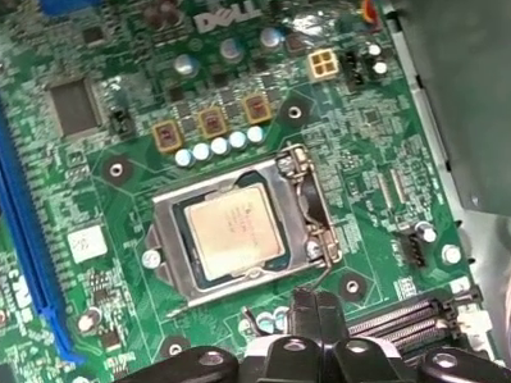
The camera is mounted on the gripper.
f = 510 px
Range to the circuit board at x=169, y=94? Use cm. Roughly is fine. 21 centimetres
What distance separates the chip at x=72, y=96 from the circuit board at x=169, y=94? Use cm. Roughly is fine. 4 centimetres
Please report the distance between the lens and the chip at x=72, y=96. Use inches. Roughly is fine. 8 inches
